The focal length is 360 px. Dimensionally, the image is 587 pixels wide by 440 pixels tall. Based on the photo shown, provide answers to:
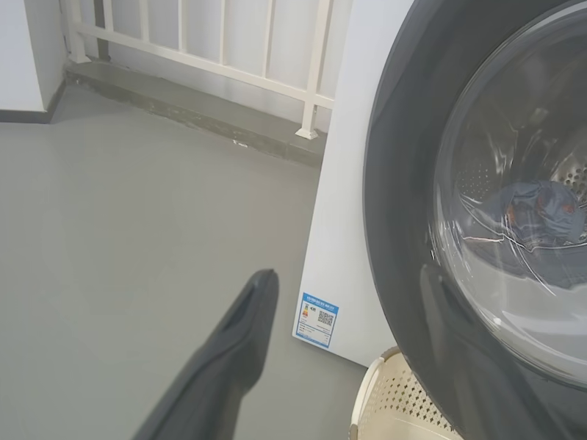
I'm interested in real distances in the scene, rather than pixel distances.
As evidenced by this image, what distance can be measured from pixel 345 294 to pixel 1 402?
479 mm

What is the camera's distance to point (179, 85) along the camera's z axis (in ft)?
4.337

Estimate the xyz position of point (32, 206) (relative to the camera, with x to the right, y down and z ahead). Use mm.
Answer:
(-566, -30, 873)

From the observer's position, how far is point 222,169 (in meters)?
1.101

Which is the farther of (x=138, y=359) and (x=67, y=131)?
(x=67, y=131)

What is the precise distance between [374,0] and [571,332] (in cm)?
46.9

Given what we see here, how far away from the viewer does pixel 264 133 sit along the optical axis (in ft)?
3.808

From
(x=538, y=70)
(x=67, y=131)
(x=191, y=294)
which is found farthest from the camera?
(x=67, y=131)

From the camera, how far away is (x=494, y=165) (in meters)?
0.404

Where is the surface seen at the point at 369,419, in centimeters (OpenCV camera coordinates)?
(10.5, 27.7, 48.3)

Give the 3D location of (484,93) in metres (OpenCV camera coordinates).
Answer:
(0.201, -0.135, 0.346)

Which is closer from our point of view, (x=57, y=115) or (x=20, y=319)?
(x=20, y=319)

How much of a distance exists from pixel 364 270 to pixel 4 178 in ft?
2.977

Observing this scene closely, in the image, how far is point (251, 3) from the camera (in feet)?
3.361

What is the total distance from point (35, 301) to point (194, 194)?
0.413 metres

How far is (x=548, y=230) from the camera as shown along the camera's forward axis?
0.421 meters

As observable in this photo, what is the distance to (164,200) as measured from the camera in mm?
949

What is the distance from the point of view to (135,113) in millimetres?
1328

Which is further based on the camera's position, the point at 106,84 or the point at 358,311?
the point at 106,84

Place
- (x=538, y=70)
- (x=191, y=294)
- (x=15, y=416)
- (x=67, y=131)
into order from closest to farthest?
(x=538, y=70) < (x=15, y=416) < (x=191, y=294) < (x=67, y=131)

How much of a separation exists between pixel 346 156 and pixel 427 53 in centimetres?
15.8

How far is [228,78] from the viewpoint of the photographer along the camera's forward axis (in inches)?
48.13

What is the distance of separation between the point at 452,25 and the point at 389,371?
1.441 ft
